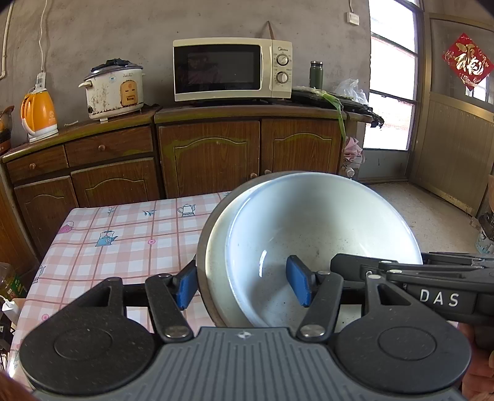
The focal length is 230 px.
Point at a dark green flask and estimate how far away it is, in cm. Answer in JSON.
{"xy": [316, 70], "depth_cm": 91.2}
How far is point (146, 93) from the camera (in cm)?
100.4
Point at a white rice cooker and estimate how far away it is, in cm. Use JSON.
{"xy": [113, 89], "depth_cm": 69.6}
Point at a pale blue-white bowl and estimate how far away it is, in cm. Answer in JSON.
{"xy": [321, 228], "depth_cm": 16.2}
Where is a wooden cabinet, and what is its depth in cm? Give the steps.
Pixel: (210, 154)
Endpoints: (161, 162), (259, 152)
Span in the image = sqrt((259 - 161)^2 + (162 - 152)^2) = 99 px
Actual span ≈ 35.4 cm
Distance = focal length * actual span / span in the image = 230 * 35.4 / 99 = 82.2 cm
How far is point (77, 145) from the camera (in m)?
0.646
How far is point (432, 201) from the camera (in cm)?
156.0
